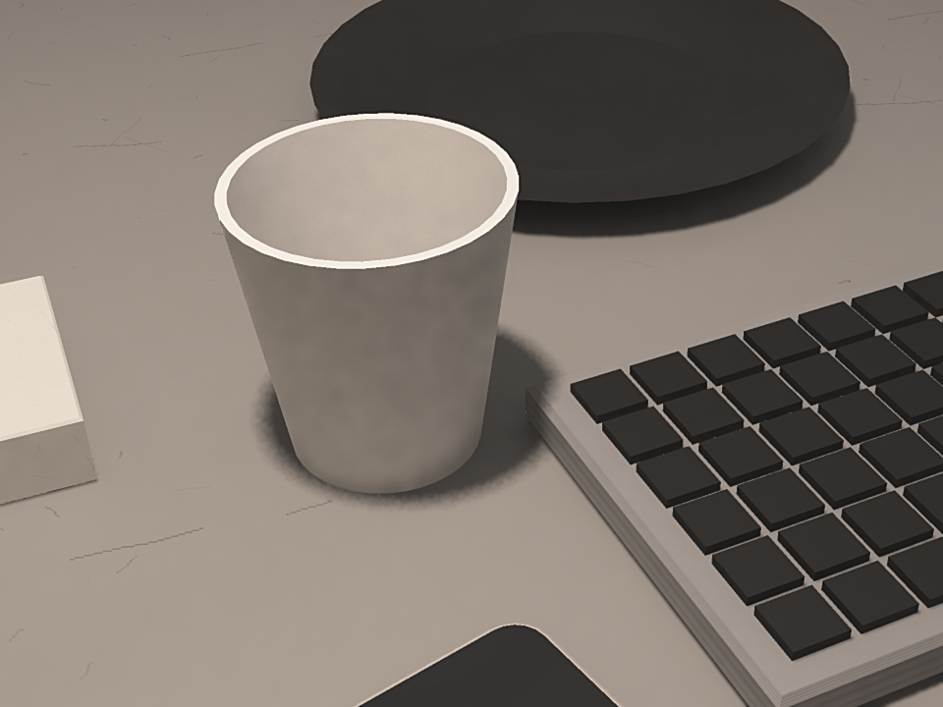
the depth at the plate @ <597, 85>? 601 mm.
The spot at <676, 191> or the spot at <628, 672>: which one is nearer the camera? The spot at <628, 672>.
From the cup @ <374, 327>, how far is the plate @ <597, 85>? 261 mm.
